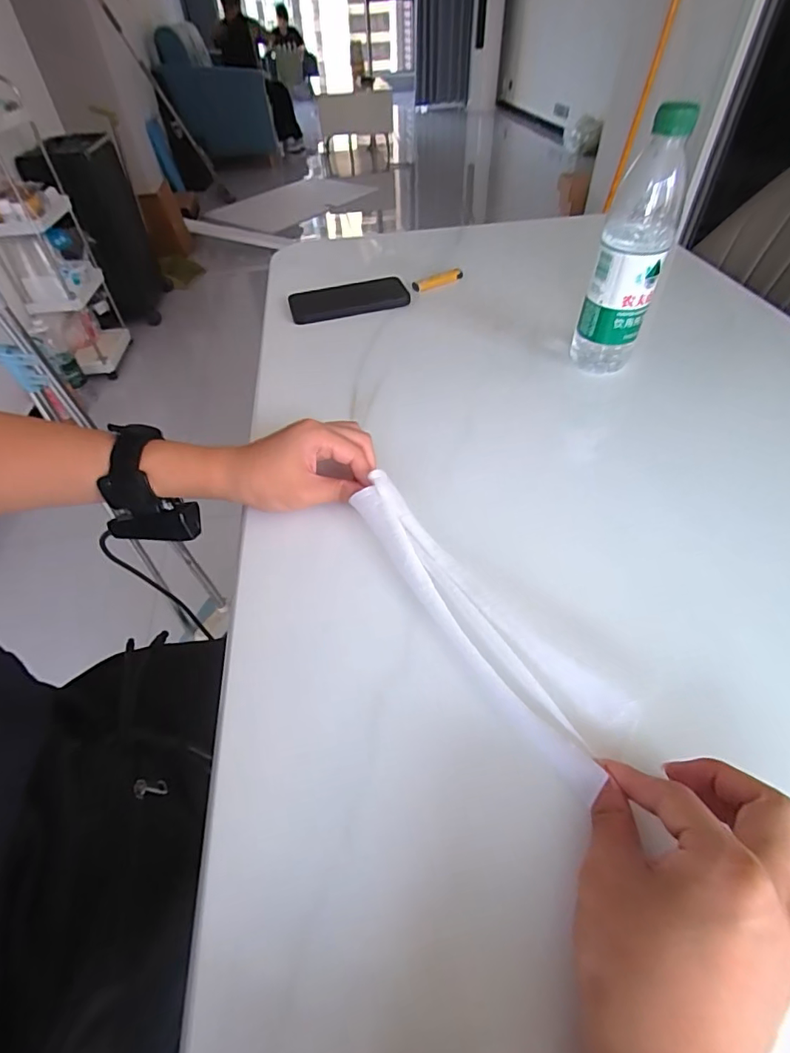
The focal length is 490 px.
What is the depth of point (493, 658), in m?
0.316
